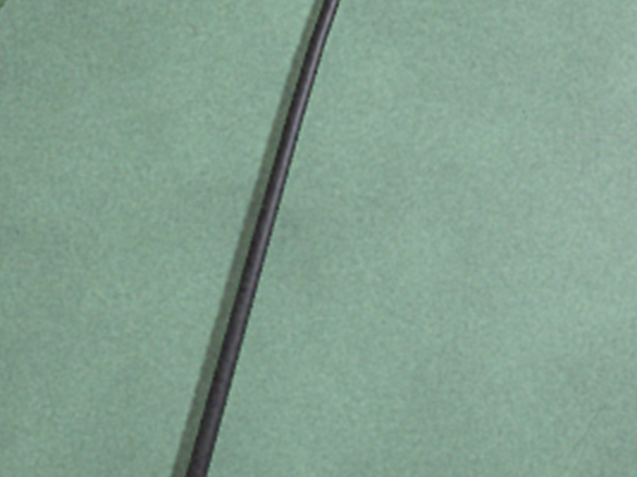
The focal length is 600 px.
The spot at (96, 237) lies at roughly 7 inches from the camera.
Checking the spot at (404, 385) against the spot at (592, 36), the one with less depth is the spot at (404, 385).
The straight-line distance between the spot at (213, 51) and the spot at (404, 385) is 5 inches.
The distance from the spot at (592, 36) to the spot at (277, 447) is 6 inches.
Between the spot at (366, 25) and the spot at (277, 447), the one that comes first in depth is the spot at (277, 447).
